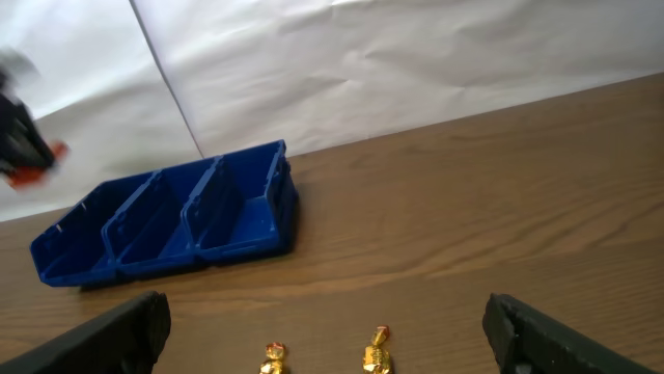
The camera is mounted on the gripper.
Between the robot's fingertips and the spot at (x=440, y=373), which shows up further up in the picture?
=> The robot's fingertips.
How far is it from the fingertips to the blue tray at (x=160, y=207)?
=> About 17.5 inches.
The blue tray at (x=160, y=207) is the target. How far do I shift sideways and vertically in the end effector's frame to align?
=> 9.6 inches to the left / 6.8 inches down.
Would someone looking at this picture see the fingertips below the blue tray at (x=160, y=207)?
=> Yes.
